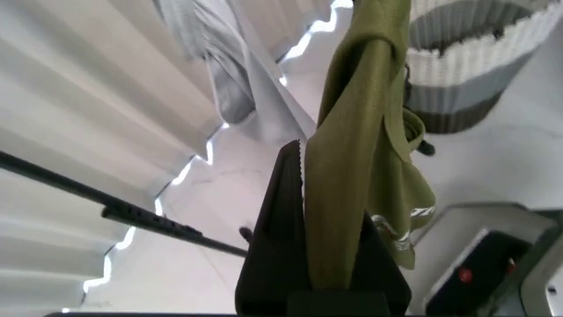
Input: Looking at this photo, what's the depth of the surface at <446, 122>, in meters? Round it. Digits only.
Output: 1.01
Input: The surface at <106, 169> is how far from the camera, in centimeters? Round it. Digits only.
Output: 125
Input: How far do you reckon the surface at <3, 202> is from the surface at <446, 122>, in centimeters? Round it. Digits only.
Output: 164
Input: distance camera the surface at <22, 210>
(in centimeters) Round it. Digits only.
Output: 110
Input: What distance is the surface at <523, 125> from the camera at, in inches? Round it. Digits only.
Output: 39
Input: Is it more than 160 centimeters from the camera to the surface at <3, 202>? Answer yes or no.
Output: No.
